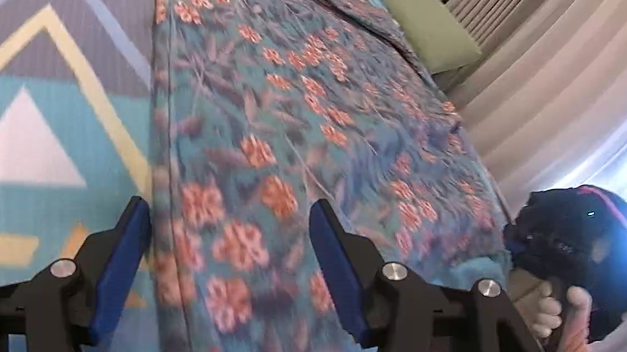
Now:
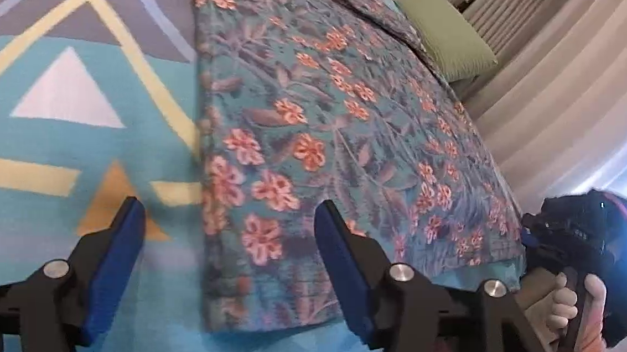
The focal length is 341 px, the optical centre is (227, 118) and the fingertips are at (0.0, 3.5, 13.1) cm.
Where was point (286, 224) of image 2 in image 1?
[254, 283]
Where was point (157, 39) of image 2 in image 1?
[118, 71]
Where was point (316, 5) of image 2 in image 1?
[297, 8]
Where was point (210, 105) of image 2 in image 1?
[169, 152]
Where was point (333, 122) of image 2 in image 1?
[304, 159]
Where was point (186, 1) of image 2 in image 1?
[149, 18]
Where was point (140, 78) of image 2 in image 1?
[100, 122]
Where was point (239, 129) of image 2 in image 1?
[196, 182]
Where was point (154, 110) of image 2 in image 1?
[116, 161]
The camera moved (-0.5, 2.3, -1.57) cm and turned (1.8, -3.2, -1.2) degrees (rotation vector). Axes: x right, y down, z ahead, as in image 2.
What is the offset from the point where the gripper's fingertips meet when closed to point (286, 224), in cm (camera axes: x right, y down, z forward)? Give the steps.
In image 1: (254, 283)
Lens distortion: too large to triangulate
Depth by eye: about 13.2 cm
Right of the camera: about 2.4 cm
Down from the camera: about 4.3 cm
Offset = (right, down, depth) - fingertips = (2.4, 4.3, 13.2) - (0.0, 3.5, 13.1) = (2.4, 0.8, 0.1) cm
Is that point where the fingertips would close? maybe
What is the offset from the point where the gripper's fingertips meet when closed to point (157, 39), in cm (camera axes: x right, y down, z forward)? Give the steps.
In image 1: (118, 71)
Lens distortion: small
Without the rotation = (118, 71) rotated by (-1.8, 3.2, 1.2) degrees = (140, 81)
Shift in y = 81 - 39 = 42 px
Pixels from centre = 81 - 118 = -37 px
Depth = (focal length * move down - pixels from centre * move ahead) / shift = (341 * 2.3 - (-37) * (-1.57)) / 42 = (784.3 - 58.09) / 42 = 726.21 / 42 = 17.3 cm
Right of the camera: about -3.7 cm
Down from the camera: about -4.1 cm
Offset = (right, down, depth) - fingertips = (-3.7, -4.1, 17.3) - (0.0, 3.5, 13.1) = (-3.7, -7.6, 4.2) cm
Is that point where the fingertips would close? no
